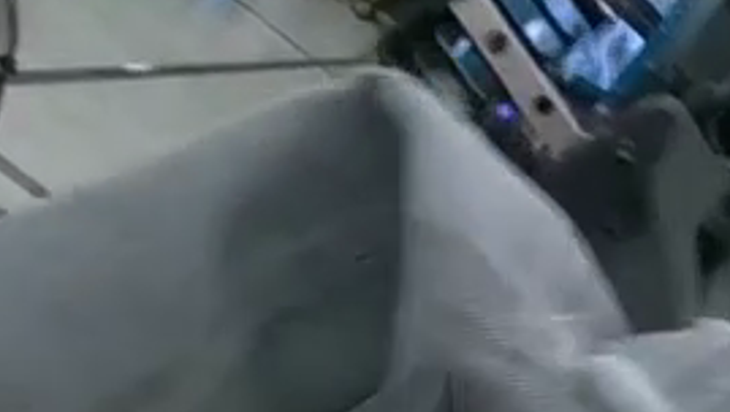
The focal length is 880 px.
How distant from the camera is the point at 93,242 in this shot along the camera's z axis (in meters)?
0.135

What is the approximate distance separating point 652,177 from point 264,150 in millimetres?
104

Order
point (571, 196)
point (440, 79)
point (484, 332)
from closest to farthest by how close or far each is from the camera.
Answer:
point (484, 332) → point (571, 196) → point (440, 79)

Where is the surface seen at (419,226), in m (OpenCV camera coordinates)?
(0.008, 0.003, 0.125)

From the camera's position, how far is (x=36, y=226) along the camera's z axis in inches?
5.34

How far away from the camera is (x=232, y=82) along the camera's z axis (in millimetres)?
4428

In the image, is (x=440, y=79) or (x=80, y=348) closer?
(x=80, y=348)

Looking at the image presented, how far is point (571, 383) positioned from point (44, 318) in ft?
0.239

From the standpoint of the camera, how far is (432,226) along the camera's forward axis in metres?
0.124

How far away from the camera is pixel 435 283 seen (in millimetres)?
121

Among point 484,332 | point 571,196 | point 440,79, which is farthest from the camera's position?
point 440,79

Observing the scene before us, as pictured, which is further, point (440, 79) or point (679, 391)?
point (440, 79)

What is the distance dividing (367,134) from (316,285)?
2.4 cm

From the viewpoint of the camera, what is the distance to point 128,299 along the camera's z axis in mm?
133

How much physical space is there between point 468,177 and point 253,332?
0.126ft

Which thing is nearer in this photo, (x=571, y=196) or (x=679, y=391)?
(x=679, y=391)

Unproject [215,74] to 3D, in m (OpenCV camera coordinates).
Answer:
(-0.670, -0.616, 4.410)

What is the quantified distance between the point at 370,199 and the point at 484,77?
0.373 feet

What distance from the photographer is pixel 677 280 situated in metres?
0.170

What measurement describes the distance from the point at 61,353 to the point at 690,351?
91mm

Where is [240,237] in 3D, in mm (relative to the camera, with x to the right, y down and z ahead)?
(-17, 5, 136)

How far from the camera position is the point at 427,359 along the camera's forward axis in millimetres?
117

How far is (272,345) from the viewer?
0.134 metres
